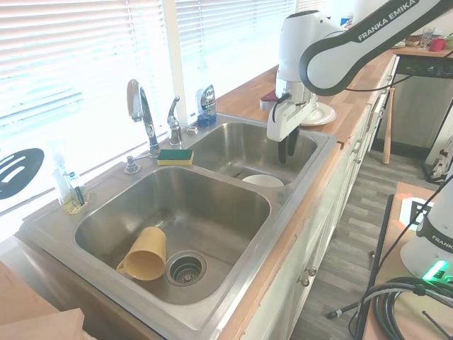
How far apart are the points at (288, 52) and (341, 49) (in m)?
0.140
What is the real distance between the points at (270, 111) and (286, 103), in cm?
4.3
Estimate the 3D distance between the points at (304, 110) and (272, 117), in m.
0.143
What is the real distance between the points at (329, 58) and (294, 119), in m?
0.211
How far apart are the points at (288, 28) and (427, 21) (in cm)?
23.9
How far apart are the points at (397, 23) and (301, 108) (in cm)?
29.1
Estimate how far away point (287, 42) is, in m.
0.579
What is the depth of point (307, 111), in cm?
73.8
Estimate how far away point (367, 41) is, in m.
0.452
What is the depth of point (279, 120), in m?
0.616
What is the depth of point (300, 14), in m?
0.554
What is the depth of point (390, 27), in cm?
43.3
